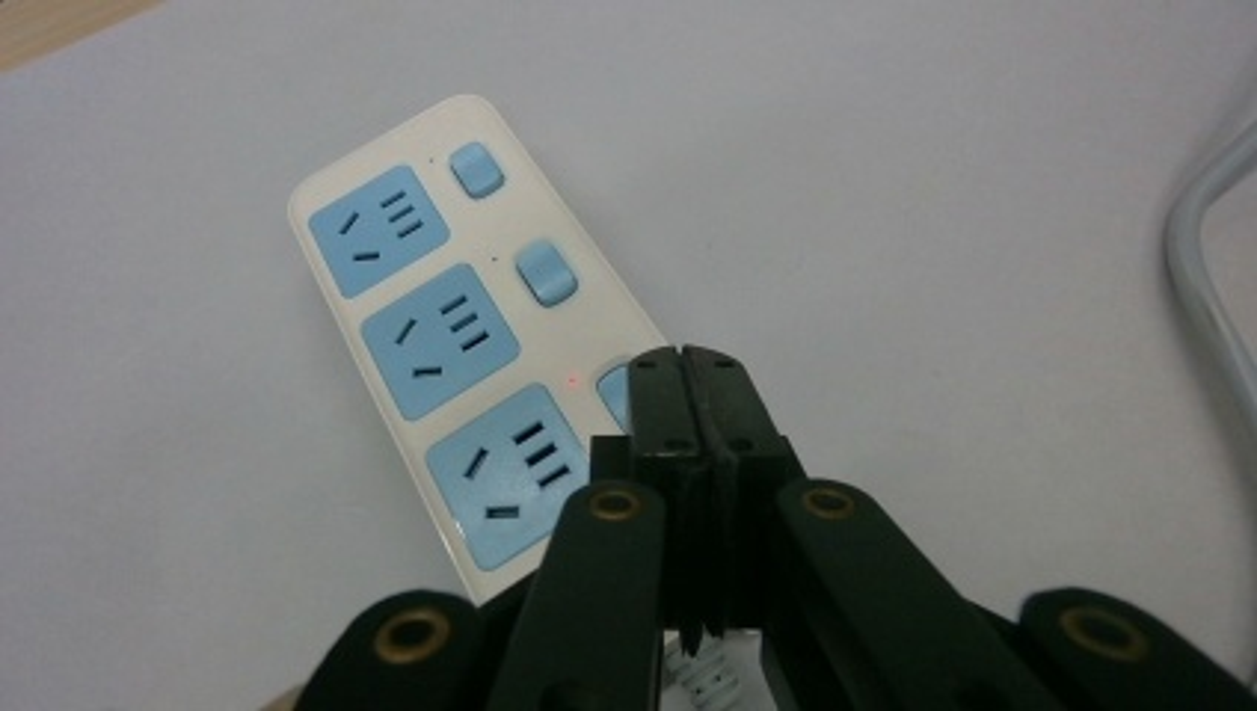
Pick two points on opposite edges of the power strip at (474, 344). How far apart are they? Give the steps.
Physical size: about 7.0 cm
Edges: (375, 394), (617, 275)
Size in the image = sqrt((617 - 375)^2 + (394 - 275)^2) = 270 px
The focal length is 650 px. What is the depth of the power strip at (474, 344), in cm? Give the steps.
Depth = focal length * physical size / size in the image = 650 * 7.0 / 270 = 16.9 cm
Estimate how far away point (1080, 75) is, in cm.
21.3
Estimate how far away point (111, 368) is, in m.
0.214
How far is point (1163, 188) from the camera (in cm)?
19.4
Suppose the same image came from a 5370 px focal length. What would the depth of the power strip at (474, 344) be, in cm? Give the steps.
Depth = focal length * physical size / size in the image = 5370 * 7.0 / 270 = 139.2 cm
